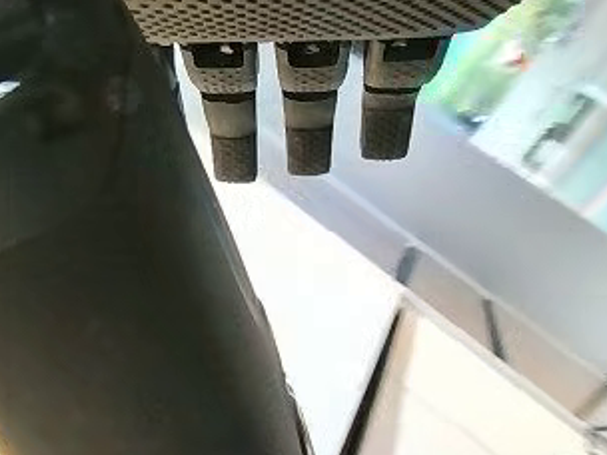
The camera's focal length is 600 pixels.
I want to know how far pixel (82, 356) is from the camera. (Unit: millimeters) 62
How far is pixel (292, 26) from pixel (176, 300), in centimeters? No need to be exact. 5
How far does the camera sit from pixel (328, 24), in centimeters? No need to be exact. 9
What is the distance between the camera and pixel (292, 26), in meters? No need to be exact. 0.09
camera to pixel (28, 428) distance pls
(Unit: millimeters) 65
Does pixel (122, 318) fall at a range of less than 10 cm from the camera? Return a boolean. true
